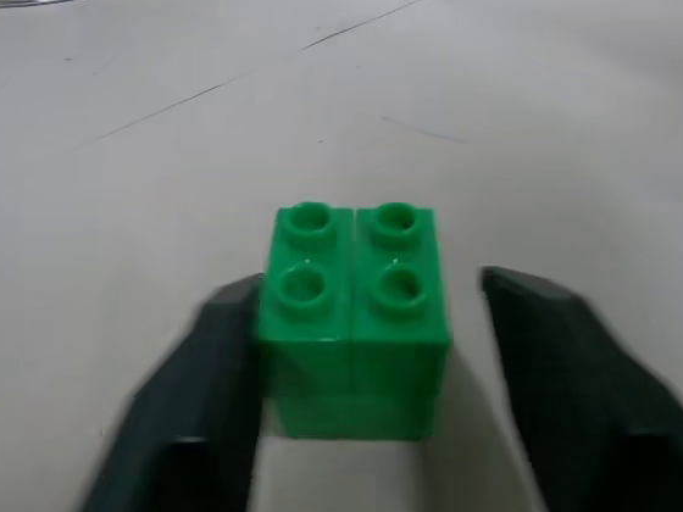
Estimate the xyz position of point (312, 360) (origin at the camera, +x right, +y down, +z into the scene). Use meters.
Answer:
(-0.005, 0.017, 0.079)

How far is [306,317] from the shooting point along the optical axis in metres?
0.077

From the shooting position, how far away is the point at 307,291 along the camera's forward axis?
0.084m

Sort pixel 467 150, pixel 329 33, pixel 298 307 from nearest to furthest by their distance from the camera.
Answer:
1. pixel 298 307
2. pixel 467 150
3. pixel 329 33

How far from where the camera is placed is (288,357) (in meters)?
0.079

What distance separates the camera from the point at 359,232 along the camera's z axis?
91 millimetres

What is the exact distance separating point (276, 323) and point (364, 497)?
0.039 meters

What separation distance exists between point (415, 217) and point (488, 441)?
4.7 cm

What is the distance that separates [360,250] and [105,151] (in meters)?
0.129

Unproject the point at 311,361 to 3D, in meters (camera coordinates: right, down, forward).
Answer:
(-0.005, 0.018, 0.079)

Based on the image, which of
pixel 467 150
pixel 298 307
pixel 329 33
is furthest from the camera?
pixel 329 33

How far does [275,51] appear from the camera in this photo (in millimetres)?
222

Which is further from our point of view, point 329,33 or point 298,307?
point 329,33

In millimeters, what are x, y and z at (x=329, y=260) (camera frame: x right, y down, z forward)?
(-2, 1, 86)

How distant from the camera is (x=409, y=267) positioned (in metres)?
0.082

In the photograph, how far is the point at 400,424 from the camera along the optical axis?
3.63 inches

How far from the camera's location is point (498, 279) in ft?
0.320

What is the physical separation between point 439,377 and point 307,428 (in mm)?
30

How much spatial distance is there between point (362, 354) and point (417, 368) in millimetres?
10

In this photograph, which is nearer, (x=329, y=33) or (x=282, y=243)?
(x=282, y=243)

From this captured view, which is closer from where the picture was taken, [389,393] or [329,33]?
[389,393]

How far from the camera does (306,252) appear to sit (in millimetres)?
88
